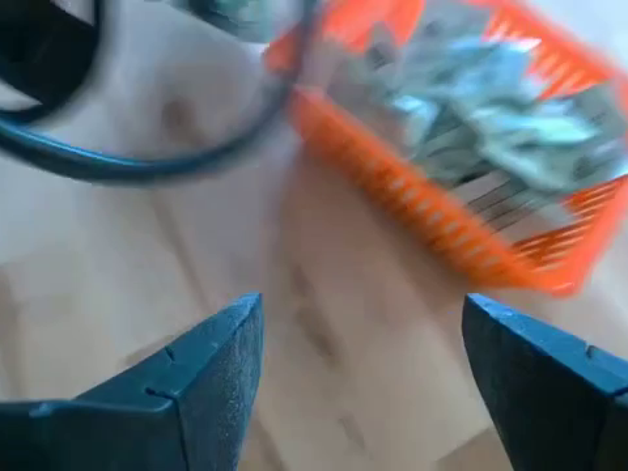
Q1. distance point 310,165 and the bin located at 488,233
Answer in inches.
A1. 4.0

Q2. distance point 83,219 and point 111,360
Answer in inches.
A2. 2.7

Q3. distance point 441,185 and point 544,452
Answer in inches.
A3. 5.3

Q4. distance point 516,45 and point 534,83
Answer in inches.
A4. 0.8

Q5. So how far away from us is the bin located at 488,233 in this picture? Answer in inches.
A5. 6.2

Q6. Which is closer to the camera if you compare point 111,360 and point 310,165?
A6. point 111,360

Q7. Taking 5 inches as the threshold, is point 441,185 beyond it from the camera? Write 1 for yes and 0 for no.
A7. 1

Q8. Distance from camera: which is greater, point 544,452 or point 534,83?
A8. point 534,83

